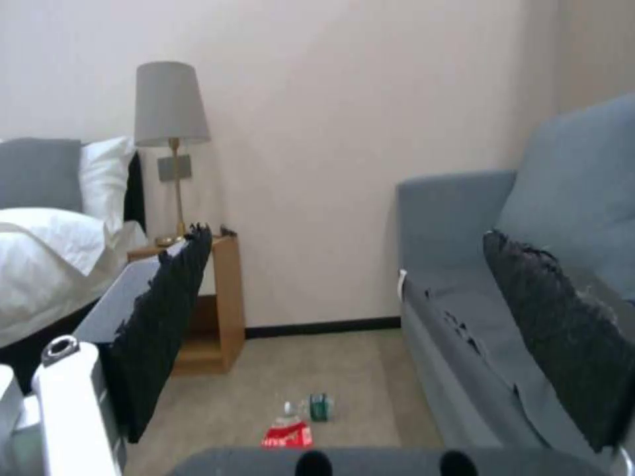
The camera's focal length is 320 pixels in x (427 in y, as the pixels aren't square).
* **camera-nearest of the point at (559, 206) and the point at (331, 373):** The point at (559, 206)
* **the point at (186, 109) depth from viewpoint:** 4.5ft
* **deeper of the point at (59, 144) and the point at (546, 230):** The point at (59, 144)
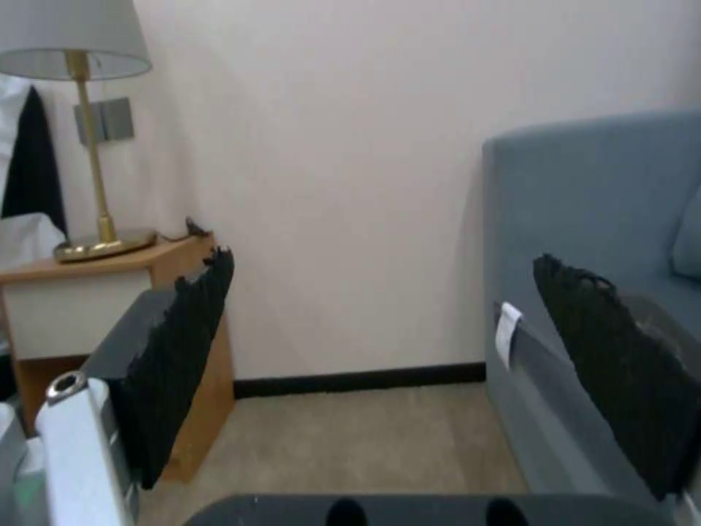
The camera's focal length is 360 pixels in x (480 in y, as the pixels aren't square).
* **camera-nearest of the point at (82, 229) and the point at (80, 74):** The point at (80, 74)
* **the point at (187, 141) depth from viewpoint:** 3.6ft
